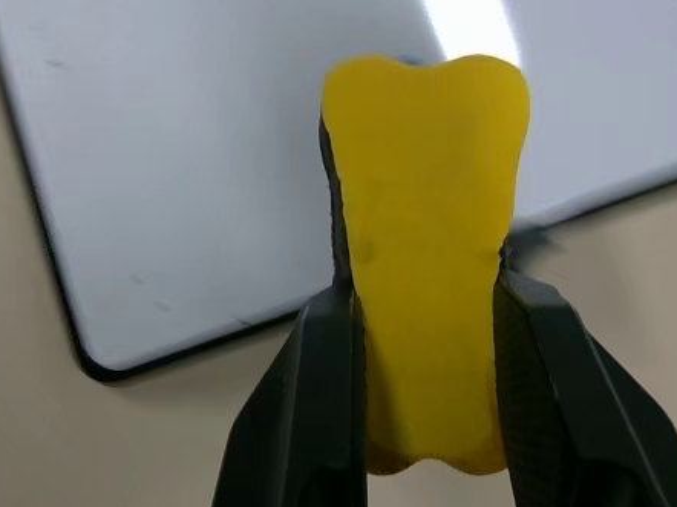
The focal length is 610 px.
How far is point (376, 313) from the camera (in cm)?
9.0
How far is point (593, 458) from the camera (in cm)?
6.2
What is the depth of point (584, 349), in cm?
7.3
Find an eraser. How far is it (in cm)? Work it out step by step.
Location: (425, 261)
Edges: (425, 66), (425, 458)
Size in pixels = 458 - 66 = 392 px
Actual size ≈ 6.1 cm
Depth = focal length · actual size / size in pixels = 610 · 6.1 / 392 = 9.5 cm
